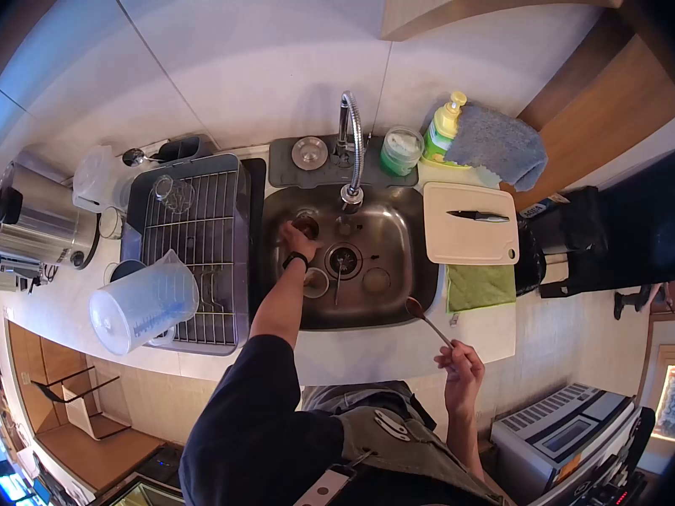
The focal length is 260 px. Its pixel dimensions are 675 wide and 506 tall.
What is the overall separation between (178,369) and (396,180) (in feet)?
2.427

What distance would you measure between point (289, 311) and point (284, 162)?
1.206 feet

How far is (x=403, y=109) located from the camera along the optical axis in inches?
20.10

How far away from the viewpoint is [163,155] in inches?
19.12

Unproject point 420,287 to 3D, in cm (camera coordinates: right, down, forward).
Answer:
(25.2, 10.5, 75.7)

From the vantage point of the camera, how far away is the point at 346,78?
41.4 cm

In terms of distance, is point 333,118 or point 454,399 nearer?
point 454,399

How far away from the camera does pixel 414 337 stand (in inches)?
22.83

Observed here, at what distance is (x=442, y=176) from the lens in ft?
2.024

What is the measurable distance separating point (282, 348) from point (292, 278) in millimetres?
199

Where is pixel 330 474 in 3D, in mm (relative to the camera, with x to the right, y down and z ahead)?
(-4, 192, 164)

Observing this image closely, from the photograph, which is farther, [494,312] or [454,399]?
[494,312]

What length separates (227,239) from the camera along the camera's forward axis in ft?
1.795

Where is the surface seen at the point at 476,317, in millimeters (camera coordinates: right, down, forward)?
(343, 157, 562)

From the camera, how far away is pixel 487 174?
2.076ft

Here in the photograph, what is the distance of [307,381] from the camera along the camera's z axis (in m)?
0.535

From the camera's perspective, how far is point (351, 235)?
828 millimetres

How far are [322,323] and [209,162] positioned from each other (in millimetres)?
625

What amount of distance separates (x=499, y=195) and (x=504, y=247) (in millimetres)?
143

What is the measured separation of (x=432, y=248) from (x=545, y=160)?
348mm
